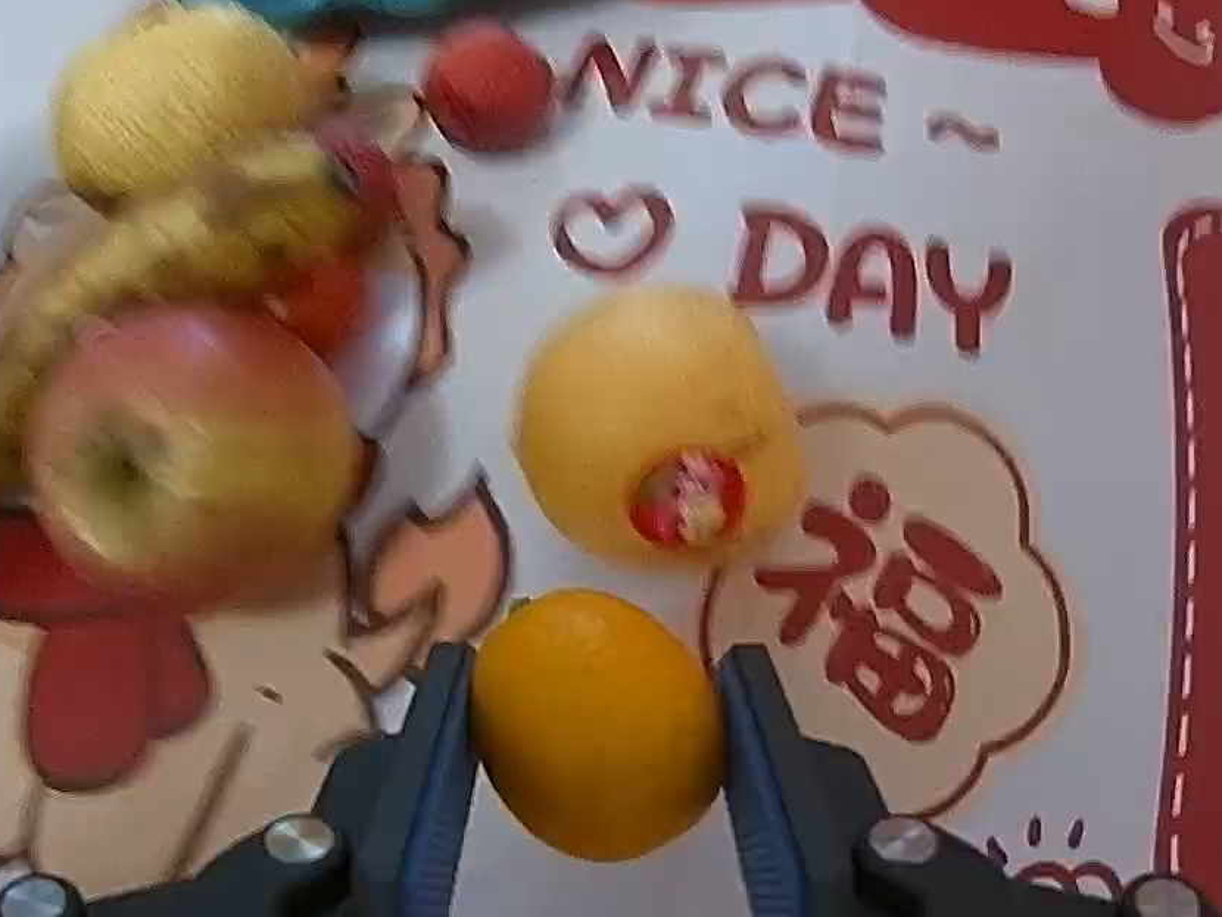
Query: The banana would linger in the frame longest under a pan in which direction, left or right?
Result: Left.
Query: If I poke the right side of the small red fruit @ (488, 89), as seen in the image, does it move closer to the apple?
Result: Yes.
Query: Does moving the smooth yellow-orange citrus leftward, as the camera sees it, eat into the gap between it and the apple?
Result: Yes.
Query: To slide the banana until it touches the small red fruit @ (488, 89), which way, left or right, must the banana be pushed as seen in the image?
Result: Right.
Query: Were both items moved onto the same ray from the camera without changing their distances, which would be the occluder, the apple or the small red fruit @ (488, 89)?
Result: The apple.
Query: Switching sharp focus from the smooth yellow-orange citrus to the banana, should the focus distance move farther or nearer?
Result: Farther.
